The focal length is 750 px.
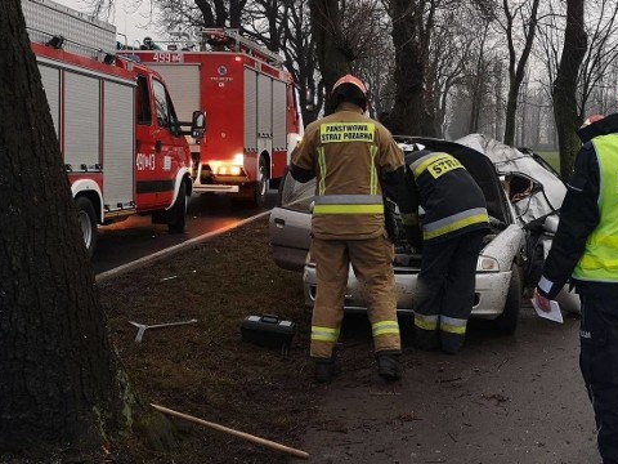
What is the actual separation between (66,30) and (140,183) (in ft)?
8.35

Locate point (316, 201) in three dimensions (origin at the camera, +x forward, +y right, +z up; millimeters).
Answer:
(4957, 47, 200)

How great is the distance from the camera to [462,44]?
29969 mm

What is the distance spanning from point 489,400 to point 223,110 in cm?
1089

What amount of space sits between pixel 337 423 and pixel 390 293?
1130 millimetres

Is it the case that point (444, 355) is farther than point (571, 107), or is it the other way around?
point (571, 107)

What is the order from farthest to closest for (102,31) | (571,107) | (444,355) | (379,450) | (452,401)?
(571,107), (102,31), (444,355), (452,401), (379,450)

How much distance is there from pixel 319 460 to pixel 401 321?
279 cm

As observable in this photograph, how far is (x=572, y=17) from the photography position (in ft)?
41.2

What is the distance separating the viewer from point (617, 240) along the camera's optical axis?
130 inches

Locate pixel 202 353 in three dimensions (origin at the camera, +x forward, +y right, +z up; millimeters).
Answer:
(5047, -714, -818)

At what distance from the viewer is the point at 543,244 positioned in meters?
7.26

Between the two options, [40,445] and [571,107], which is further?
[571,107]

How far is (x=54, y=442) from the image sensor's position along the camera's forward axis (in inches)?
118

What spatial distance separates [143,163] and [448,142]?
4.87 m

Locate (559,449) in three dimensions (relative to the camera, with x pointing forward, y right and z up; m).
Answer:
(3.75, 1.25, -1.08)

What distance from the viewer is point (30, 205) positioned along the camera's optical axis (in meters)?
2.92

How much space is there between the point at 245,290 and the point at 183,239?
4488 millimetres

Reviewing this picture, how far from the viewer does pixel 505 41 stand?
77.6ft

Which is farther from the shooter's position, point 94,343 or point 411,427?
point 411,427

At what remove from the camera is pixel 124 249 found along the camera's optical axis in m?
10.2

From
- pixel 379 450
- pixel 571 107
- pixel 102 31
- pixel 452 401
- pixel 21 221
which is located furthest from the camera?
pixel 571 107

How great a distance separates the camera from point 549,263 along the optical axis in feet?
11.4
